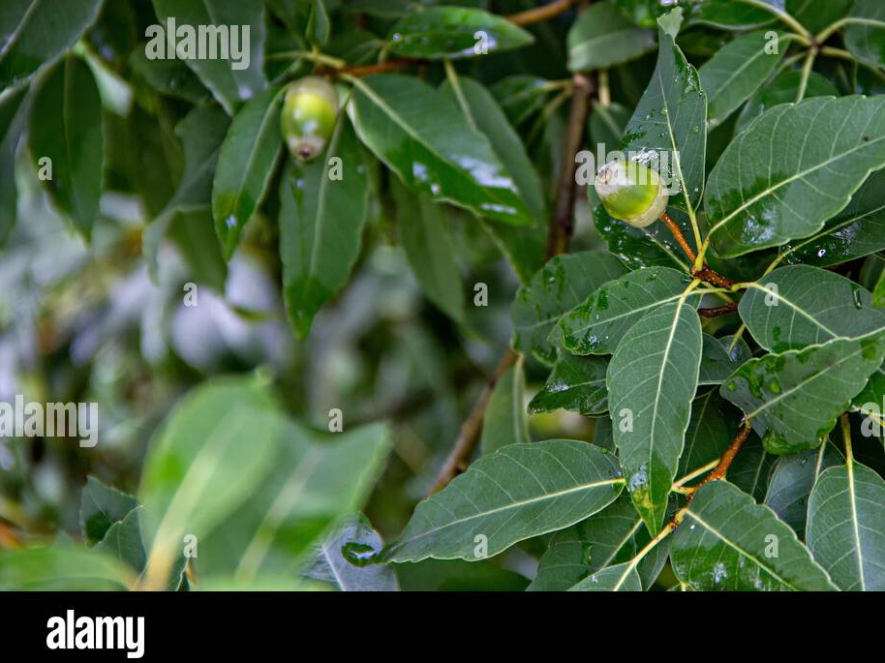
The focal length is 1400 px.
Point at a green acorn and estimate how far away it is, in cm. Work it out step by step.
Pixel: (309, 116)
Opposite edges: (301, 161), (316, 77)
Apparent size = √((316 − 301)² + (161 − 77)²) = 85 px
Actual size ≈ 2.5 cm
Distance = focal length × actual size / apparent size = 1400 × 2.5 / 85 = 41.2 cm
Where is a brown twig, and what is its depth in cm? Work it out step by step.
Pixel: (472, 429)
Opposite edges: (433, 494), (512, 350)
Apparent size = √((512 − 433)² + (494 − 350)²) = 164 px
Actual size ≈ 5.2 cm
Distance = focal length × actual size / apparent size = 1400 × 5.2 / 164 = 44.4 cm
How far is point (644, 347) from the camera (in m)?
0.33
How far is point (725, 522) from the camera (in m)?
0.32
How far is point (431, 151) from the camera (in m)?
0.41
